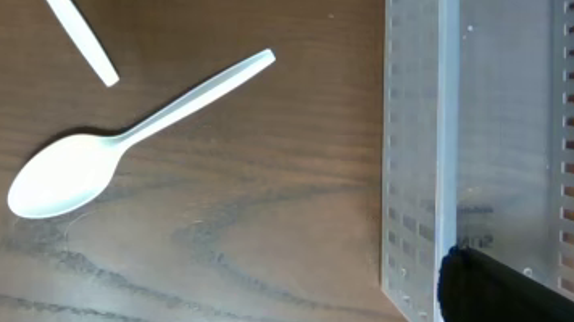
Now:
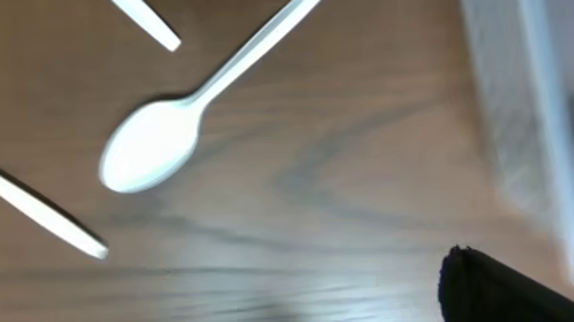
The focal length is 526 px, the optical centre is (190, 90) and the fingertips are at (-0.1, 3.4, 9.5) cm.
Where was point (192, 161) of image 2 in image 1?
[102, 200]
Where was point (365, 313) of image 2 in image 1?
out of view
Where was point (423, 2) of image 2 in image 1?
[351, 97]
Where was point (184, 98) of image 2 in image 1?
[111, 136]
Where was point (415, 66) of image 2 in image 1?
[331, 153]
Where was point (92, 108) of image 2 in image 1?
[13, 125]
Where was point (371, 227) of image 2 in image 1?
[259, 298]
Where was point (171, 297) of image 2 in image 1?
out of view
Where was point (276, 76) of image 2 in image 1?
[203, 133]
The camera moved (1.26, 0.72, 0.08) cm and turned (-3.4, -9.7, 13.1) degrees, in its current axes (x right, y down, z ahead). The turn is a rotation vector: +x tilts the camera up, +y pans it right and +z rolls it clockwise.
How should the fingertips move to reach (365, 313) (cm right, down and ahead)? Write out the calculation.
Same point in image 1: out of view, so can't triangulate
Depth ≈ 29.8 cm
Right of the camera = (x - centre x) * depth / focal length = (365 - 190) * 29.8 / 526 = 9.9 cm
Down from the camera = (y - centre y) * depth / focal length = (313 - 90) * 29.8 / 526 = 12.6 cm
From the fingertips = (right, down, depth) - fingertips = (9.9, 12.6, 29.8) - (-0.1, 3.4, 9.5) = (10.0, 9.2, 20.3) cm
Between the fingers? no
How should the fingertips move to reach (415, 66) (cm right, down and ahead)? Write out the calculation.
Same point in image 1: (331, 153)
Lens distortion: small
With the camera's turn undone = (331, 153) rotated by (3.4, 9.7, -13.1) degrees = (438, 79)
Parallax in x = 438 - 415 = 23 px
Pixels from centre = 438 - 190 = 248 px
Depth = (focal length * move right - pixels from centre * move ahead) / parallax = (526 * 1.26 - 248 * 0.08) / 23 = (662.76 - 19.84) / 23 = 642.92 / 23 = 28.0 cm
Right of the camera = (x - centre x) * depth / focal length = (415 - 190) * 28.0 / 526 = 12.0 cm
Down from the camera = (y - centre y) * depth / focal length = (66 - 90) * 28.0 / 526 = -1.3 cm
From the fingertips = (right, down, depth) - fingertips = (12.0, -1.3, 28.0) - (-0.1, 3.4, 9.5) = (12.1, -4.7, 18.5) cm
Between the fingers? no
